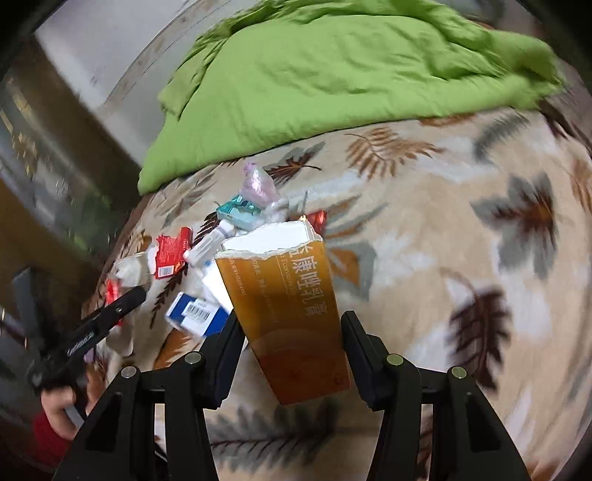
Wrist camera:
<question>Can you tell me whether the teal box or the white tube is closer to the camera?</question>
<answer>The white tube</answer>
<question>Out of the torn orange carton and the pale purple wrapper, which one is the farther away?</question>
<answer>The pale purple wrapper</answer>
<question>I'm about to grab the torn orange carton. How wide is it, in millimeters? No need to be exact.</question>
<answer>44 mm</answer>
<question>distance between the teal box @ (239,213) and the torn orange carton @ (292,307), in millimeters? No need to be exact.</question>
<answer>182 mm</answer>
